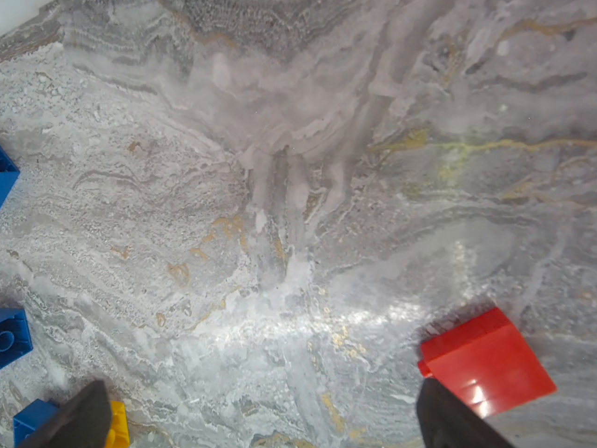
Trimming one side off the image so that the red lego at (479, 358) is cut out, which side goes, the right or left?
right
Placing a thin print of this photo face down on a lightbox and looking down through the paper, which side would the red lego at (479, 358) appear on: left or right?
left
